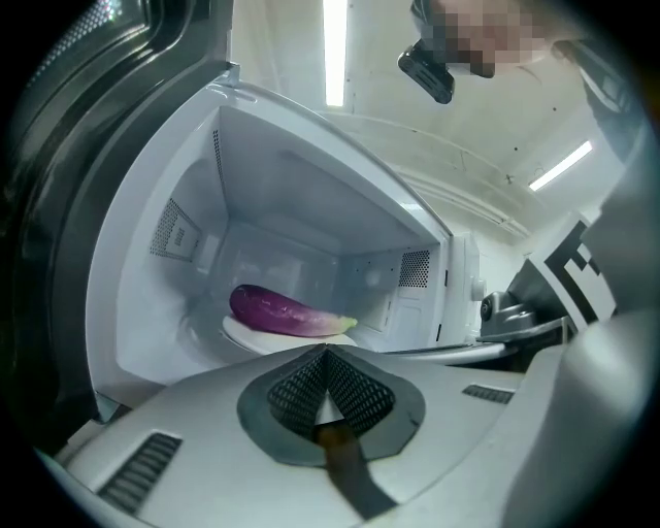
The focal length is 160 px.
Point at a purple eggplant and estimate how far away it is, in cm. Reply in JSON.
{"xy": [258, 306], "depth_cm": 15.0}
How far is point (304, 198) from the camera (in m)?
0.181
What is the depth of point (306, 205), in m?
0.199
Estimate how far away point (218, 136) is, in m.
0.087
